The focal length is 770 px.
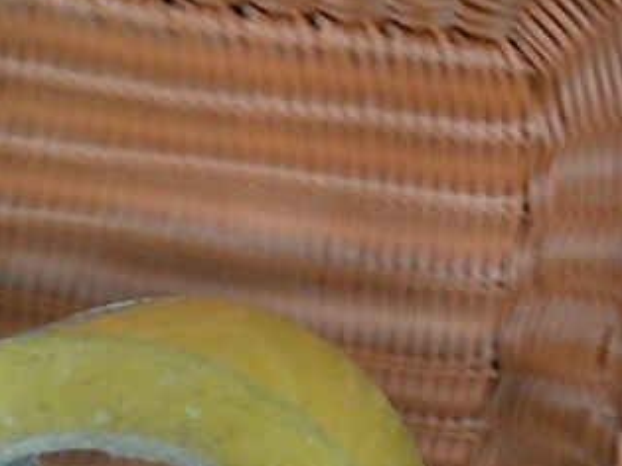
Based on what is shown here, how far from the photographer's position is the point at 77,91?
0.235m

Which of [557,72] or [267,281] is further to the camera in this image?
[267,281]

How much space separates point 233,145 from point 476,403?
0.104m

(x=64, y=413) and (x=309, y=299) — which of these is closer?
(x=64, y=413)

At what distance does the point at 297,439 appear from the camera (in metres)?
0.111

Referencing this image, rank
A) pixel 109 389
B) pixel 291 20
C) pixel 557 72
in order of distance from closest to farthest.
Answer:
pixel 109 389 → pixel 557 72 → pixel 291 20

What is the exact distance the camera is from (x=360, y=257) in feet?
0.745

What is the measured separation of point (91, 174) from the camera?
0.236 m

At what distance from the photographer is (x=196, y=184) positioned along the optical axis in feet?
0.762

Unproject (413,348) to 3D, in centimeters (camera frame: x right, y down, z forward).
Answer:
(3.1, 3.5, 22.7)

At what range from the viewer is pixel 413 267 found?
226mm

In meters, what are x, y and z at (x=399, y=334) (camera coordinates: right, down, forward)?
(0.027, 0.031, 0.227)

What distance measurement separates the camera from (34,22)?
0.235m

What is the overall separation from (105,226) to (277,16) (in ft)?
0.257

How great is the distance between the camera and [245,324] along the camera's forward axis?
13.6 cm

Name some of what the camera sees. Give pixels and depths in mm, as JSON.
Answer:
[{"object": "tape", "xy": [241, 411], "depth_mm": 111}]

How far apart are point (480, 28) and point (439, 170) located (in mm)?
41
